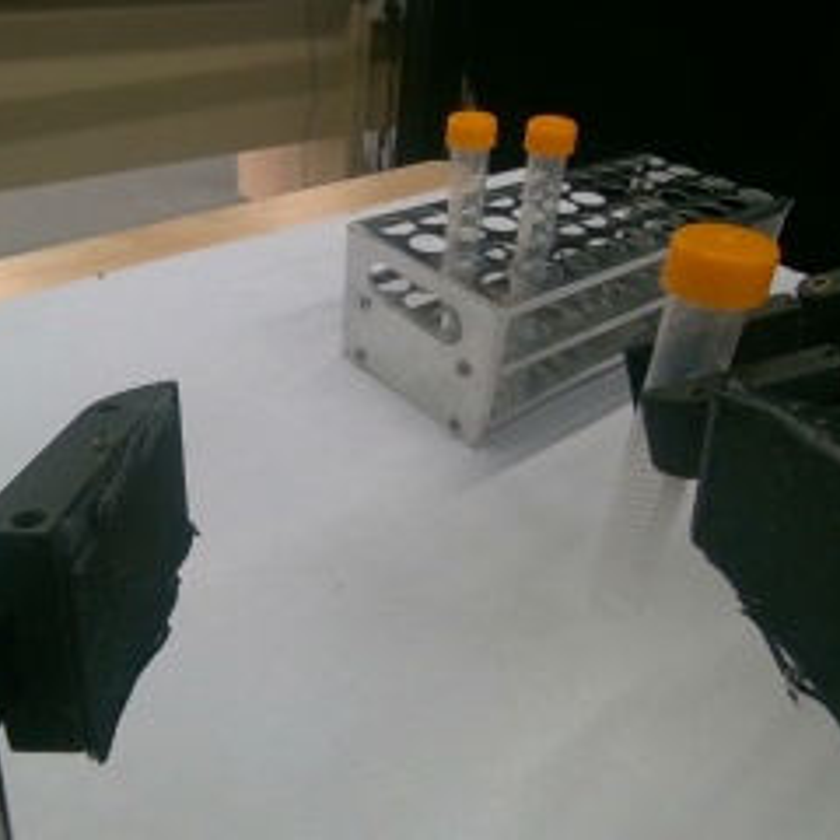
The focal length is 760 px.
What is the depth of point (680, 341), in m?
0.160
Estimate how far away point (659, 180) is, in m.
0.446
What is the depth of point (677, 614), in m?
0.277
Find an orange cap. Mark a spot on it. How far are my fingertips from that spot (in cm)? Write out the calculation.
Where the fingertips would meet: pixel (430, 432), depth ≈ 11.2 cm
Orange cap: pixel (722, 253), depth ≈ 14.8 cm
Forward = object depth - fingertip depth = 14.8 - 11.2 = 3.6 cm
Right of the fingertips ≈ 6.1 cm
Down from the fingertips ≈ -3.4 cm
Distance = √(forward² + right² + down²) = √(3.6² + 6.1² + (-3.4)²) = 7.9 cm
